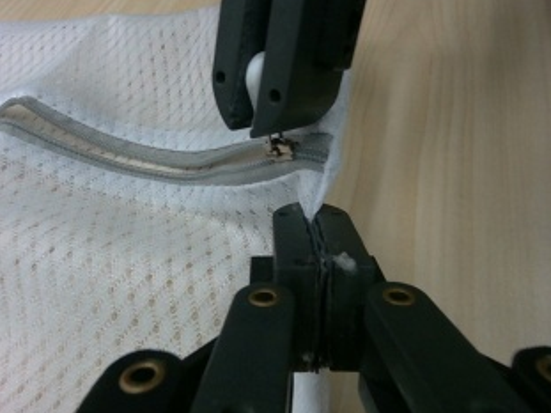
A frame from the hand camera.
Q1. Please compute the straight-line distance between the spot at <300, 211> and the zipper located at <121, 158>. (in cm)
A1. ~9.3cm

Q2. How far does the zipper located at <121, 158> lie from the point of view of this shot, in cm?
A2. ~15.9cm

Q3. How far into the scene is the spot at <318, 389>, counting from the camera, in cm?
A3. ~8.5cm

